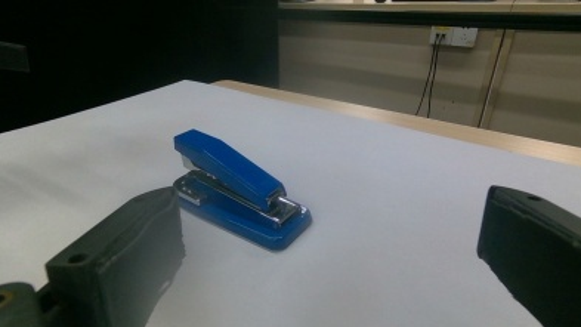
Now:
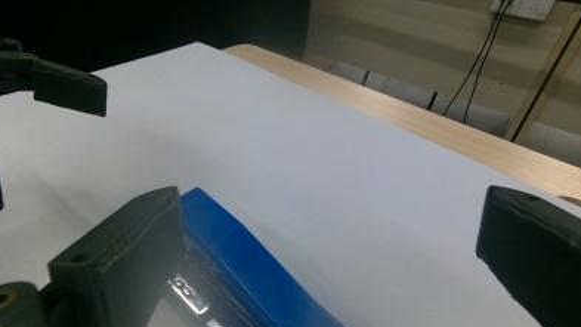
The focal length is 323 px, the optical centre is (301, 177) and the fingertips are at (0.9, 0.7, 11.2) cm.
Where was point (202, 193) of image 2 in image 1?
[196, 132]
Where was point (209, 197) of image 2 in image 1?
[201, 133]
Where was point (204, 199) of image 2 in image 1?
[198, 134]
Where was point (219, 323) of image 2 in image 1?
[214, 205]
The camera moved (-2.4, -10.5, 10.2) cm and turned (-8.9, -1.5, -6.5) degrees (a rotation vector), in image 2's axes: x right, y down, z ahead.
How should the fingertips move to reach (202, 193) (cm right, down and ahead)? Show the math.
Match in image 1: (196, 132)
Lens distortion: small
With the camera's turn undone = (196, 132) rotated by (8.9, 1.5, 6.5) degrees = (210, 68)
Parallax in y = 68 - 193 = -125 px
Pixels from centre = 68 - 177 = -109 px
Depth = (focal length × move down - pixels from centre × move ahead) / parallax = (323 × (-10.5) - (-109) × 10.2) / (-125) = (-3391.5 - (-1111.8)) / (-125) = -2279.7 / (-125) = 18.2 cm
Right of the camera = (x - centre x) × depth / focal length = (202 - 301) × 18.2 / 323 = -5.6 cm
Down from the camera = (y - centre y) × depth / focal length = (193 - 177) × 18.2 / 323 = 0.9 cm
Offset = (right, down, depth) - fingertips = (-5.6, 0.9, 18.2) - (0.9, 0.7, 11.2) = (-6.5, 0.2, 7.0) cm
Would the fingertips close on that exact spot? no
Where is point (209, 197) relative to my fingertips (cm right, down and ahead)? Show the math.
Match in image 1: (201, 133)
Lens distortion: small
With the camera's turn undone = (201, 133) rotated by (8.9, 1.5, 6.5) degrees = (215, 70)
Parallax in y = 70 - 197 = -127 px
Pixels from centre = 70 - 177 = -107 px
Depth = (focal length × move down - pixels from centre × move ahead) / parallax = (323 × (-10.5) - (-107) × 10.2) / (-127) = (-3391.5 - (-1091.4)) / (-127) = -2300.1 / (-127) = 18.1 cm
Right of the camera = (x - centre x) × depth / focal length = (209 - 301) × 18.1 / 323 = -5.2 cm
Down from the camera = (y - centre y) × depth / focal length = (197 - 177) × 18.1 / 323 = 1.1 cm
Offset = (right, down, depth) - fingertips = (-5.2, 1.1, 18.1) - (0.9, 0.7, 11.2) = (-6.1, 0.4, 6.9) cm
Would the fingertips close on that exact spot? no
